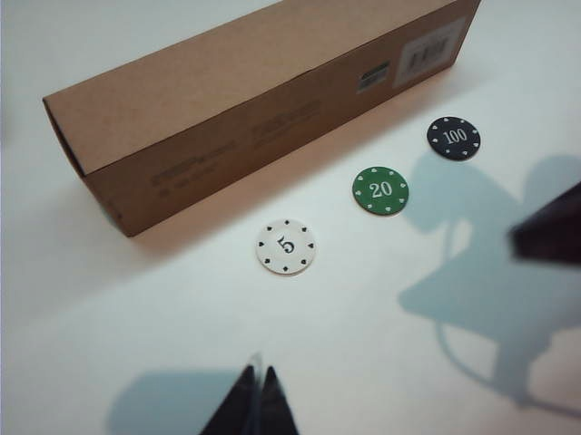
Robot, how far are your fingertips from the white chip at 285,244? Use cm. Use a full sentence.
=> Measured at the fingertips, my distance to the white chip at 285,244 is 17.1 cm.
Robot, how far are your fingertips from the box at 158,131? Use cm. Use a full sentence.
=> Measured at the fingertips, my distance to the box at 158,131 is 16.5 cm.
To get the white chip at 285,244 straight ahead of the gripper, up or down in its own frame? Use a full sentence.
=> In the end effector's frame, pointing straight at the white chip at 285,244 requires the gripper to move down.
